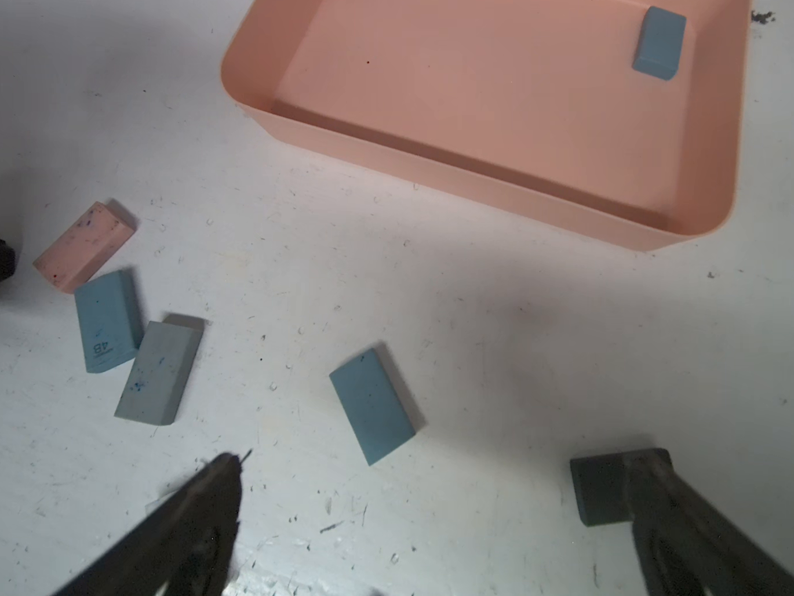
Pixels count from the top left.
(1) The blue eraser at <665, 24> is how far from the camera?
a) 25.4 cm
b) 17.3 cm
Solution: a) 25.4 cm
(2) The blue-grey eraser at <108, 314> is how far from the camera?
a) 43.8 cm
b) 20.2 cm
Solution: b) 20.2 cm
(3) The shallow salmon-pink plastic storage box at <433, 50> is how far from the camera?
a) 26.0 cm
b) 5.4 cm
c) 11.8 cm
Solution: a) 26.0 cm
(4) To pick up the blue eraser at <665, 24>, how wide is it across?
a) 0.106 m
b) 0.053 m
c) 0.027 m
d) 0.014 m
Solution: c) 0.027 m
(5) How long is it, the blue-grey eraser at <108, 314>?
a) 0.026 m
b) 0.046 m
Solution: b) 0.046 m
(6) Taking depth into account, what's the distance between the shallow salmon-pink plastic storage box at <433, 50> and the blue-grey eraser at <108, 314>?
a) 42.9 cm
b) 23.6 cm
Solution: b) 23.6 cm
